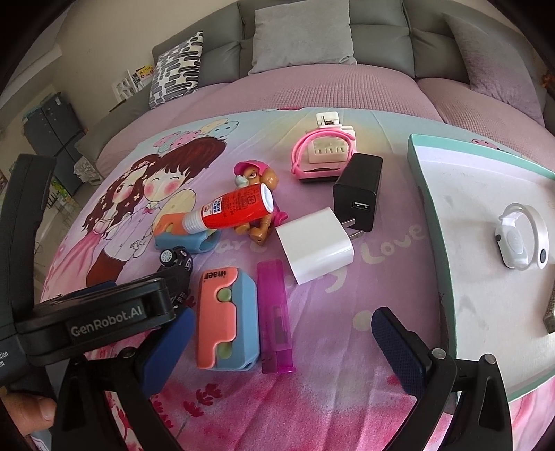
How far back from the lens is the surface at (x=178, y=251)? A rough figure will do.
approximately 15 centimetres
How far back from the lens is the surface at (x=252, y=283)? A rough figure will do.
approximately 14 centimetres
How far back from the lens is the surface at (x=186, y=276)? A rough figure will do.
approximately 15 centimetres
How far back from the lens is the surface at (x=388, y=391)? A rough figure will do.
approximately 9 centimetres
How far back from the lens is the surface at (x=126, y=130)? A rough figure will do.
approximately 76 centimetres
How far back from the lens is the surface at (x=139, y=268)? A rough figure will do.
approximately 19 centimetres
